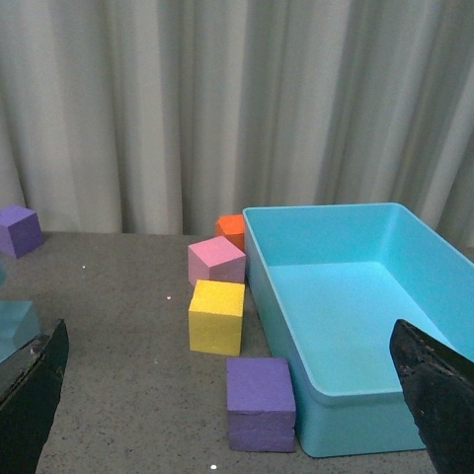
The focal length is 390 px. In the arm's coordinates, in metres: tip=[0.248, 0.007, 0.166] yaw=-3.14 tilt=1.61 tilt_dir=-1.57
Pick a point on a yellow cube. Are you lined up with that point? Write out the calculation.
Yellow cube: at (215, 310)
Spot straight below the gripper: below the picture
Error right in the picture ≈ 0.014 m
Error up in the picture ≈ 0.265 m
Picture right, in the arm's axes = (cos(yaw), sin(yaw)) = (cos(-3.14), sin(-3.14)) = (-1.000, -0.002)
Picture up, in the arm's axes = (-sin(yaw), cos(yaw)) = (0.002, -1.000)
Move = error right × picture right + error up × picture up = 0.014 × (-1.000, -0.002) + 0.265 × (0.002, -1.000) = (-0.013, -0.265) m
Goal = tip + move = (0.248, 0.007) + (-0.013, -0.265) = (0.235, -0.258) m
Length of the move = √((-0.013)² + (-0.265)²) = 0.265 m
Lined up (within 0.02 m)? 0.265 ≥ 0.02, so no
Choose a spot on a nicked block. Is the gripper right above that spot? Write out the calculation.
Nicked block: at (215, 261)
Spot straight below the gripper: below the picture
Error right in the picture ≈ 0.020 m
Error up in the picture ≈ 0.366 m
Picture right, in the arm's axes = (cos(yaw), sin(yaw)) = (cos(-3.14), sin(-3.14)) = (-1.000, -0.002)
Picture up, in the arm's axes = (-sin(yaw), cos(yaw)) = (0.002, -1.000)
Move = error right × picture right + error up × picture up = 0.020 × (-1.000, -0.002) + 0.366 × (0.002, -1.000) = (-0.019, -0.366) m
Goal = tip + move = (0.248, 0.007) + (-0.019, -0.366) = (0.229, -0.359) m
Length of the move = √((-0.019)² + (-0.366)²) = 0.366 m
Lined up (within 0.02 m)? 0.366 ≥ 0.02, so no
